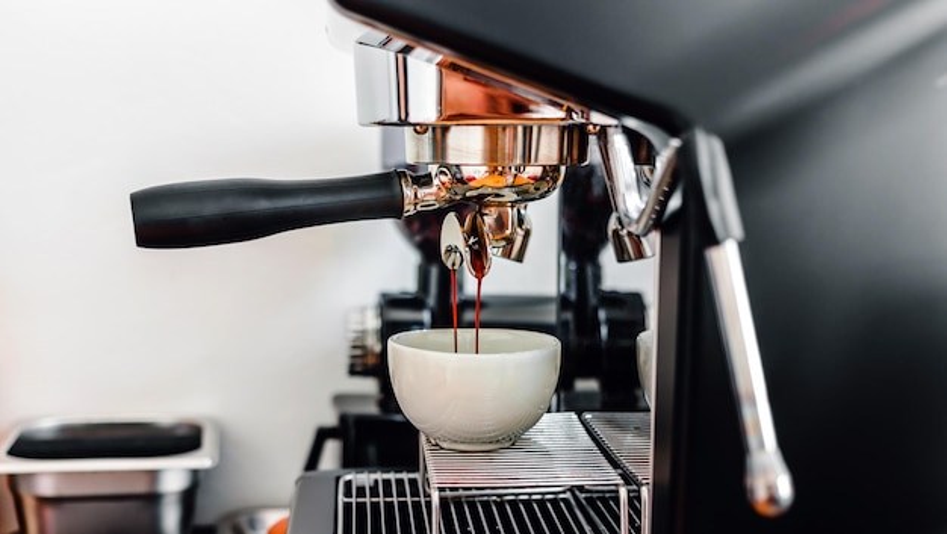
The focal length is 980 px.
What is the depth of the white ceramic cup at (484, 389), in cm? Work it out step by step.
Opposite edges: (388, 368), (561, 368)
True span ≈ 9.3 cm
Span in pixels = 561 − 388 = 173 px
Distance from the camera = focal length × true span ÷ span in pixels = 980 × 9.3 ÷ 173 = 52.7 cm
